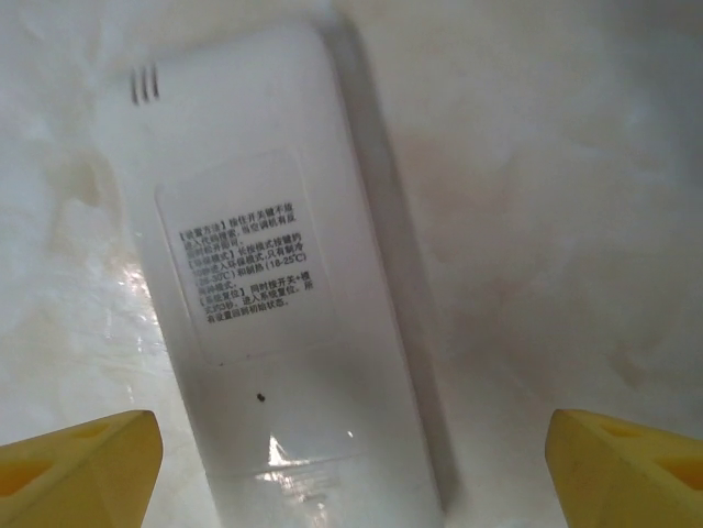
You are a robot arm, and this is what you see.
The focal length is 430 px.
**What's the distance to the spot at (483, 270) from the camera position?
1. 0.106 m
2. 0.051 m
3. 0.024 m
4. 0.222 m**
1.

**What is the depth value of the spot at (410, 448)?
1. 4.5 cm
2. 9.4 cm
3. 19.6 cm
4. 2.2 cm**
2.

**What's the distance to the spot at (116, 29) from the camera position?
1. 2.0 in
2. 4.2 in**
2.

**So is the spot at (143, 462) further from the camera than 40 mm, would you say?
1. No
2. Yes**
2.

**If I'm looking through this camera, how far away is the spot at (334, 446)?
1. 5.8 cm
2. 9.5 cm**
2.

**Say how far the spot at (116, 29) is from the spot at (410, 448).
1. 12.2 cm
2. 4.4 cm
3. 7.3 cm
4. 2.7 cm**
1.

